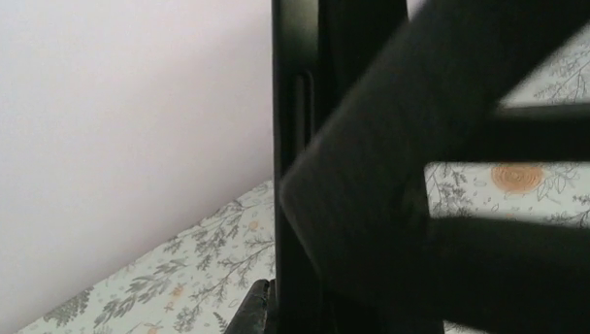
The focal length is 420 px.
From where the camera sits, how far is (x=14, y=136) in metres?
0.339

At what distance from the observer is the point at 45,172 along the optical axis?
368 mm

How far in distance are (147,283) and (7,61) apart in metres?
0.241

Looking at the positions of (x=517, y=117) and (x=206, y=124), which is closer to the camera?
(x=517, y=117)

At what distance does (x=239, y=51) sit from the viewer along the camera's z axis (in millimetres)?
377

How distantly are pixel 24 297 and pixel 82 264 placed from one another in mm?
67

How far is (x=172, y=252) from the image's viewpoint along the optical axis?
1.463 feet

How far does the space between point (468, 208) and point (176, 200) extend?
0.944 feet

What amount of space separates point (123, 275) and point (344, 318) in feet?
1.414

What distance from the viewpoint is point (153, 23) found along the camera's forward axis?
1.090 feet

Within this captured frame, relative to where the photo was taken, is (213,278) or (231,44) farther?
(213,278)

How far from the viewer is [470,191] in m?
0.371

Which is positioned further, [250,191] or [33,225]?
[250,191]

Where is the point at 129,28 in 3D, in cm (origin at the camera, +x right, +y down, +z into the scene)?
(-13.1, -11.0, 32.7)

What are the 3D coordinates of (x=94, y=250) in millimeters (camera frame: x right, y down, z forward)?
(-211, 88, 441)

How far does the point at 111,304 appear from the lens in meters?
0.427

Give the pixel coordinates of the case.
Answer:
(305, 161)

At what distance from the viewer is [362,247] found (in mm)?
51
